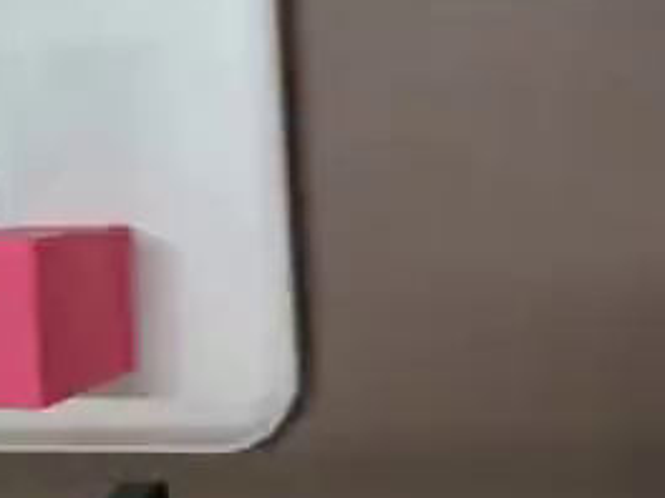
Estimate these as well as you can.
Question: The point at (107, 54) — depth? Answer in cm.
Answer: 41.0 cm

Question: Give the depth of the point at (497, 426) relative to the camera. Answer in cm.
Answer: 37.5 cm

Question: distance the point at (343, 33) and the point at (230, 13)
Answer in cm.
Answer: 4.6 cm

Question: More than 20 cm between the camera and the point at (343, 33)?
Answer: yes

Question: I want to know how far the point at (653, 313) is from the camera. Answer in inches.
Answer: 13.8 in

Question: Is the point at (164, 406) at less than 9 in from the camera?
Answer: no

